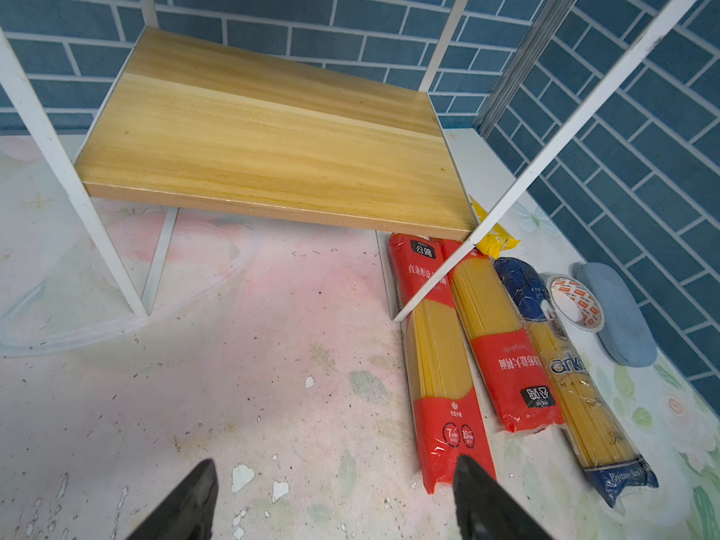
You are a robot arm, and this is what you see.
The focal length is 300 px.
Could you figure out which of point x=275, y=92 and point x=531, y=299 is farther away?
Farther: point x=531, y=299
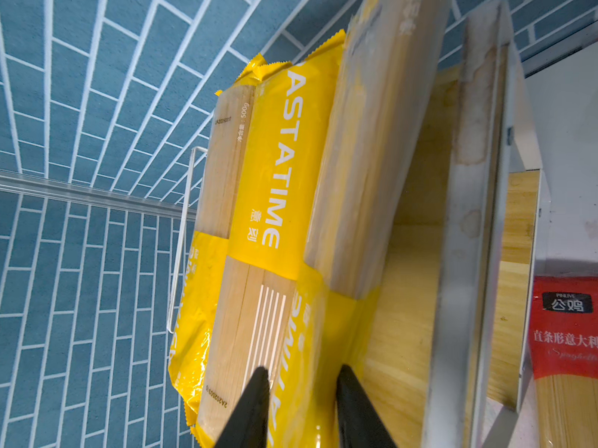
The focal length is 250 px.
Could you figure out which of point x=173, y=410 and point x=178, y=46 is farther away?
Farther: point x=173, y=410
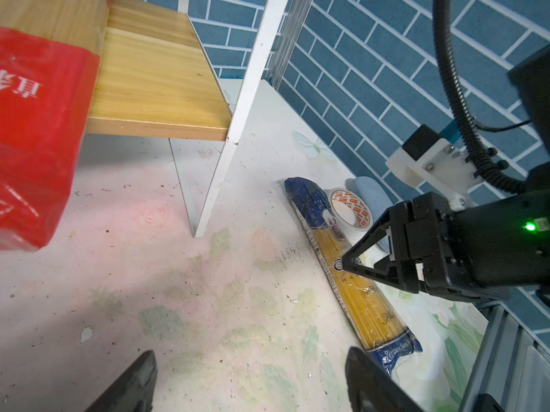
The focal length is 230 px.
Could you figure out which of point x=358, y=88 and point x=460, y=239 is farther away?
Farther: point x=358, y=88
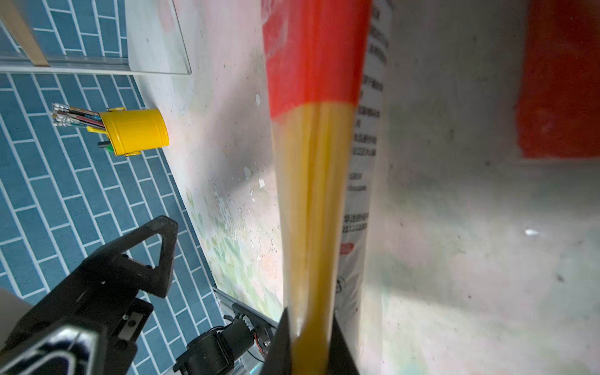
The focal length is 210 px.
Could you figure out which of point x=476, y=52 and point x=234, y=266 is farther away?
Farther: point x=234, y=266
